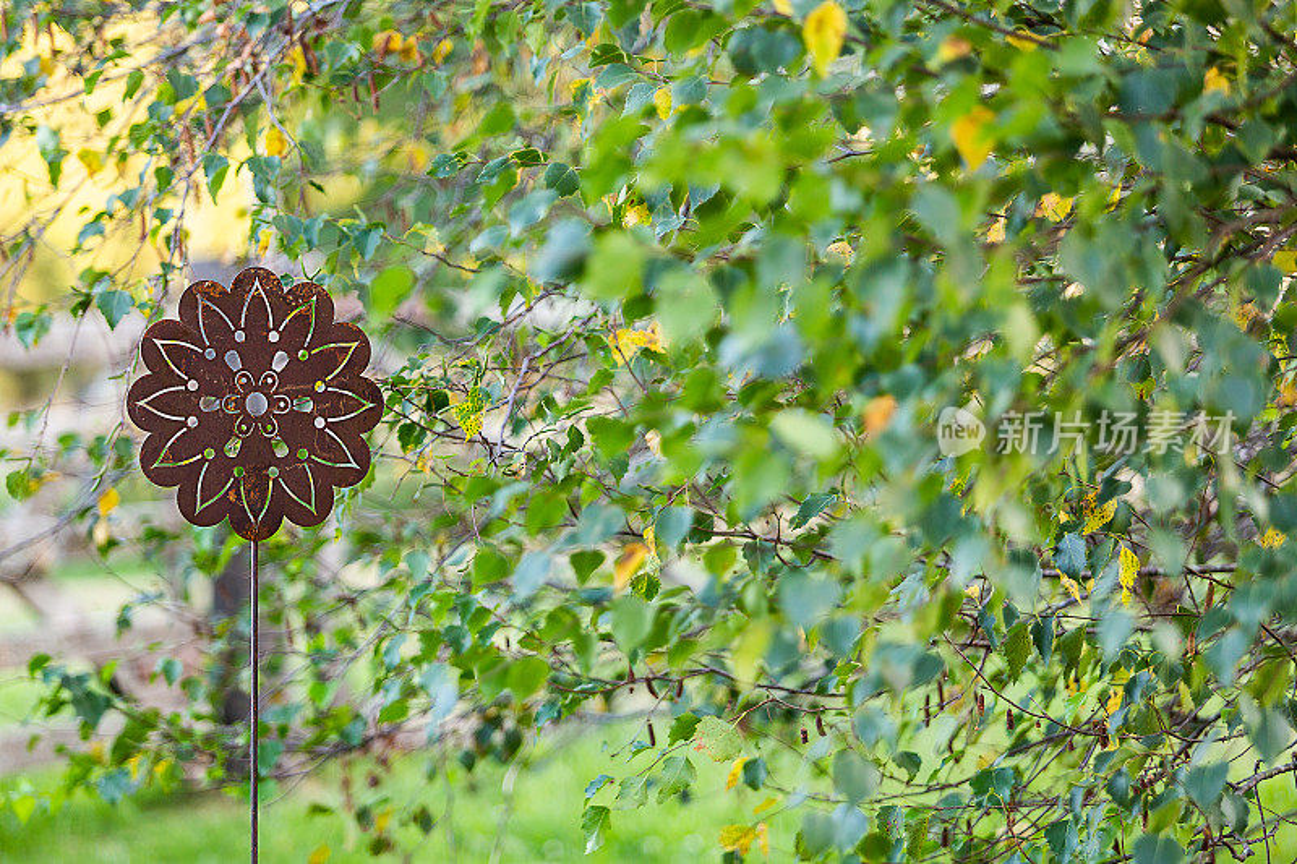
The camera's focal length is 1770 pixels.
The garden stake less wide than 0.44 feet? Return a boolean. -> false
The garden stake is how far from the camera? -> The garden stake sits 5 feet from the camera.
